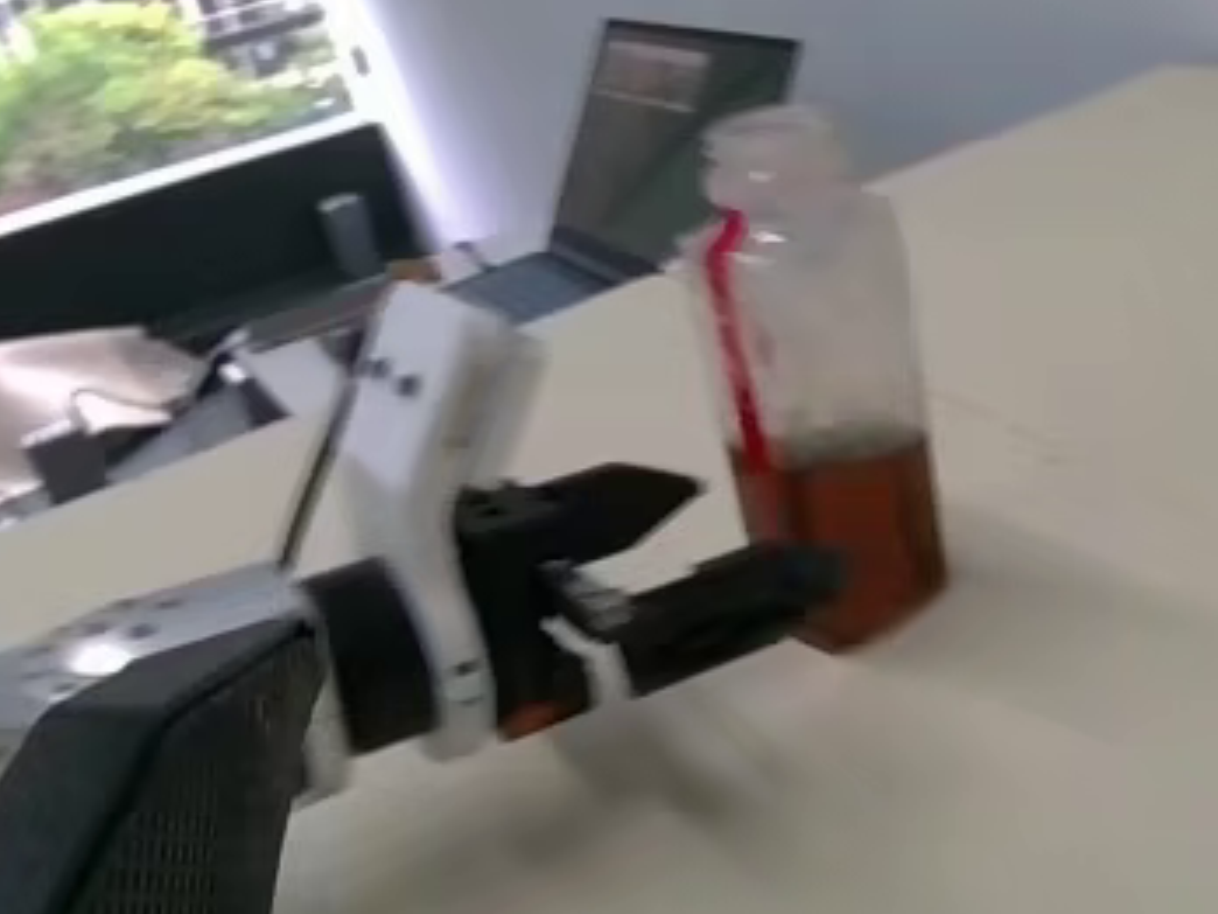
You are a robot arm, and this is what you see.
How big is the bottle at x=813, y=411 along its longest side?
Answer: 0.162 m.
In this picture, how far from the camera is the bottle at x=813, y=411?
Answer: The camera is 0.403 m from the bottle at x=813, y=411.
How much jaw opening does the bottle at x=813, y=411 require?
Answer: 0.061 m
